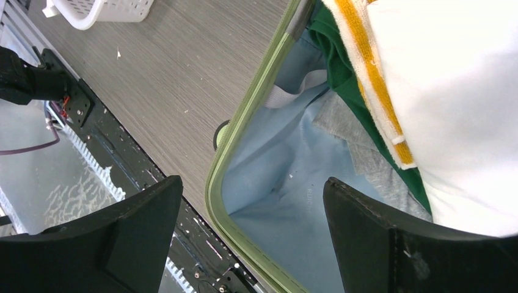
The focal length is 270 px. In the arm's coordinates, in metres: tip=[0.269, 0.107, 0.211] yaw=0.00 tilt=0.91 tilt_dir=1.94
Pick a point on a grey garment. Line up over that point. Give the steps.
Grey garment: at (335, 120)
Spot straight below the gripper: (318, 158)
Gap right in the picture ≈ 0.026 m
Gap up in the picture ≈ 0.042 m
Picture right, in the arm's axes = (cos(yaw), sin(yaw)) = (cos(0.00), sin(0.00)) = (1.000, 0.000)
Picture up, in the arm's axes = (-sin(yaw), cos(yaw)) = (0.000, 1.000)
Move = gap right × picture right + gap up × picture up = 0.026 × (1.000, 0.000) + 0.042 × (0.000, 1.000) = (0.026, 0.042) m
Target = tip + move = (0.269, 0.107) + (0.026, 0.042) = (0.295, 0.149) m
Distance to move = √(0.026² + 0.042²) = 0.049 m
Already lined up (within 0.02 m)? 0.049 ≥ 0.02, so no
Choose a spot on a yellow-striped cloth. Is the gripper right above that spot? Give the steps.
Yellow-striped cloth: at (357, 33)
Spot straight below the gripper: (318, 158)
Gap right in the picture ≈ 0.052 m
Gap up in the picture ≈ 0.096 m
Picture right, in the arm's axes = (cos(yaw), sin(yaw)) = (cos(0.00), sin(0.00)) = (1.000, 0.000)
Picture up, in the arm's axes = (-sin(yaw), cos(yaw)) = (0.000, 1.000)
Move = gap right × picture right + gap up × picture up = 0.052 × (1.000, 0.000) + 0.096 × (0.000, 1.000) = (0.052, 0.096) m
Target = tip + move = (0.269, 0.107) + (0.052, 0.096) = (0.321, 0.203) m
Distance to move = √(0.052² + 0.096²) = 0.109 m
Lined up (within 0.02 m)? 0.109 ≥ 0.02, so no
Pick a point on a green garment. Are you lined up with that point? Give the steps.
Green garment: at (324, 33)
Spot straight below the gripper: (318, 158)
Gap right in the picture ≈ 0.026 m
Gap up in the picture ≈ 0.107 m
Picture right, in the arm's axes = (cos(yaw), sin(yaw)) = (cos(0.00), sin(0.00)) = (1.000, 0.000)
Picture up, in the arm's axes = (-sin(yaw), cos(yaw)) = (0.000, 1.000)
Move = gap right × picture right + gap up × picture up = 0.026 × (1.000, 0.000) + 0.107 × (0.000, 1.000) = (0.026, 0.107) m
Target = tip + move = (0.269, 0.107) + (0.026, 0.107) = (0.295, 0.214) m
Distance to move = √(0.026² + 0.107²) = 0.110 m
Lined up (within 0.02 m)? 0.110 ≥ 0.02, so no
